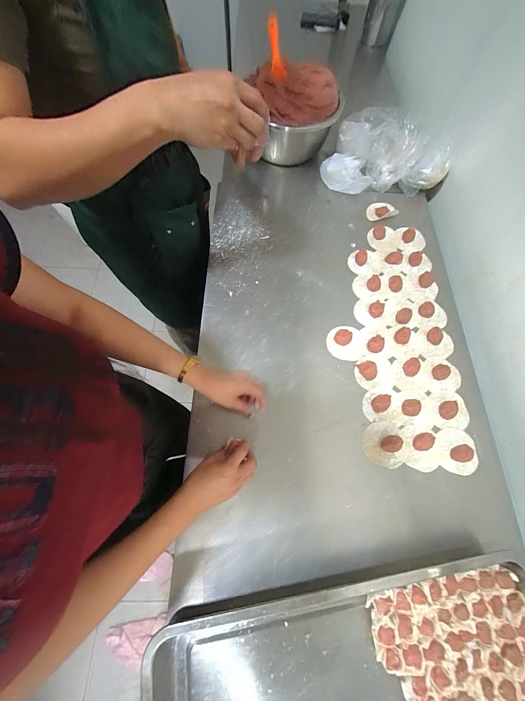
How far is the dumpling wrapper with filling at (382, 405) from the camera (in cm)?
50.2
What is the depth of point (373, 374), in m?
0.515
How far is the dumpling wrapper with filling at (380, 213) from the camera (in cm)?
68.8
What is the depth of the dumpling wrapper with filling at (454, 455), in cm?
47.6
